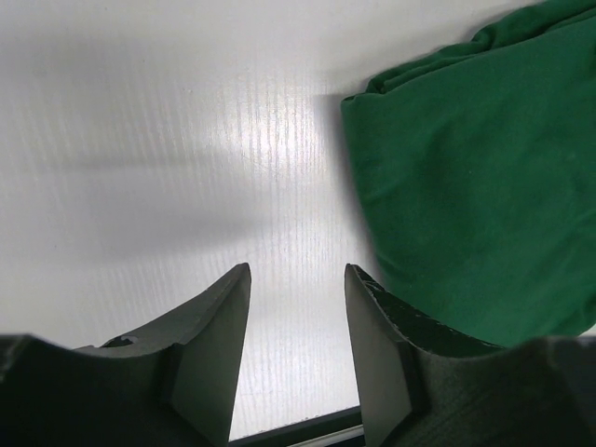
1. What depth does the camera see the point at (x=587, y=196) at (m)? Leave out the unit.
0.233
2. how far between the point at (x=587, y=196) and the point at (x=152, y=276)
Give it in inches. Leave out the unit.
10.8
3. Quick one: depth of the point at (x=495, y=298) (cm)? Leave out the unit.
23.0
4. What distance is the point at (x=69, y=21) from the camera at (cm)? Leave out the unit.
15.1
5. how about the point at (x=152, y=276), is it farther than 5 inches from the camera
yes
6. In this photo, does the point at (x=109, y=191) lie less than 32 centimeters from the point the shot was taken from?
yes
